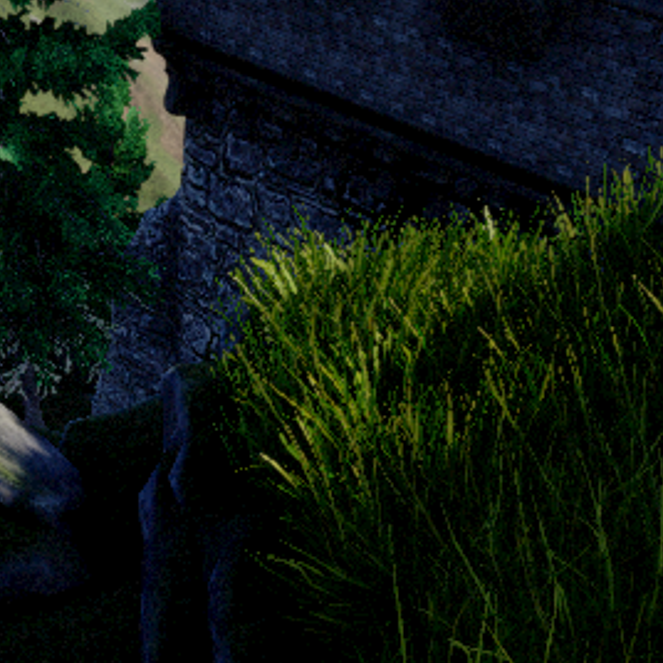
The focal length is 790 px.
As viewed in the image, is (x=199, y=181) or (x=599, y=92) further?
(x=199, y=181)

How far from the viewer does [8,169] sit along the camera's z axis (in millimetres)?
13226

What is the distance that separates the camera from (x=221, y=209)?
52.2 feet

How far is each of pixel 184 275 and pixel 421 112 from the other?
6.74 metres

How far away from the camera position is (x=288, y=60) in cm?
1357

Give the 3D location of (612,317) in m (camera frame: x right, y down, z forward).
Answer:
(1.36, -0.05, 3.80)

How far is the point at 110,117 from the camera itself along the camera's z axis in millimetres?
27562

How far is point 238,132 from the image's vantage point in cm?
1493

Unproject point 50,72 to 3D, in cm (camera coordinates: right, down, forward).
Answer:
(-375, -333, 1234)

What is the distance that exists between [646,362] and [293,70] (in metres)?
10.9

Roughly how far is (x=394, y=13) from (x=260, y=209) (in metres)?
4.36

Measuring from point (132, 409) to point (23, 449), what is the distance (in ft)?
5.94

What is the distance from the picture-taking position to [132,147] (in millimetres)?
27598

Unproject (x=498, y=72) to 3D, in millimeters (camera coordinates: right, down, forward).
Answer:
(2303, -3327, 11454)

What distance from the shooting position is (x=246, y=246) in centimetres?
1576

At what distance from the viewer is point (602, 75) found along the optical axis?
1060 cm

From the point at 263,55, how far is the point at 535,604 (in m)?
12.6

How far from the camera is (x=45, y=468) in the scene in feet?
18.8

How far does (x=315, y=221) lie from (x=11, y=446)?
959cm
